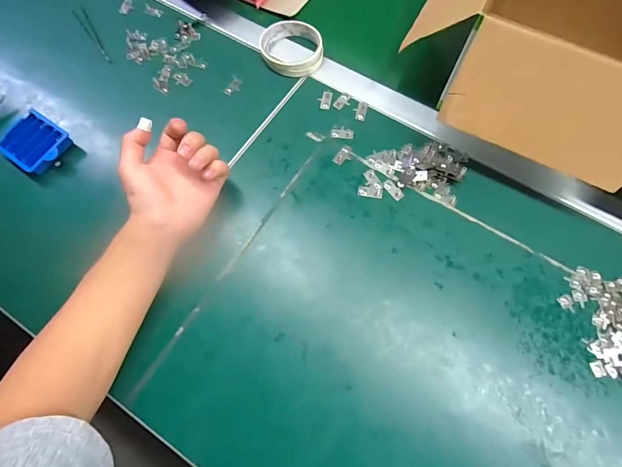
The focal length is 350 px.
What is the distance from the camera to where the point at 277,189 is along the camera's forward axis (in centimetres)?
42.7

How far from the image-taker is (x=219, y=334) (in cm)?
36.9

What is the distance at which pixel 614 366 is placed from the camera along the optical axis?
35.2 cm

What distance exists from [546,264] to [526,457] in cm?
19.6

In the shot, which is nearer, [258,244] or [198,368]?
[198,368]

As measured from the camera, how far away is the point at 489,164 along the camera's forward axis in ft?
1.45

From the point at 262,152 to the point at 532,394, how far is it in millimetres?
394

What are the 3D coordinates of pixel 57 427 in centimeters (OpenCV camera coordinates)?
(-19.2, 14.7, 26.7)

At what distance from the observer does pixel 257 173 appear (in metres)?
0.43

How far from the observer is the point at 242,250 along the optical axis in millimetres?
396

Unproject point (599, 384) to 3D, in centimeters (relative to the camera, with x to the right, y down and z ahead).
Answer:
(28.5, 14.9, 34.6)

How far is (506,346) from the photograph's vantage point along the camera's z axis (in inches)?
14.18

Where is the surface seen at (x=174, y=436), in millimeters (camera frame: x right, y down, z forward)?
(-131, 196, 338)

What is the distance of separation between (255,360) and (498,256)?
291 mm

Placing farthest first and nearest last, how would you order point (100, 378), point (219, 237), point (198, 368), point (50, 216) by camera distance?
point (50, 216) > point (219, 237) > point (198, 368) > point (100, 378)

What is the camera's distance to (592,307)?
0.37 metres

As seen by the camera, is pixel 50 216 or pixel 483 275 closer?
pixel 483 275

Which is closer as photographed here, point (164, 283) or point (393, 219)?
point (164, 283)

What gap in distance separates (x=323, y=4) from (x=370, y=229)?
0.39 meters

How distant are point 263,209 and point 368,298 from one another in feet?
0.52

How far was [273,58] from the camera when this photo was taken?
0.50m

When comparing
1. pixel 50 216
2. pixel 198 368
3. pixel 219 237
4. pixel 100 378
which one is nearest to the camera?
pixel 100 378

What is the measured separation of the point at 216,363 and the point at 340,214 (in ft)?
0.70
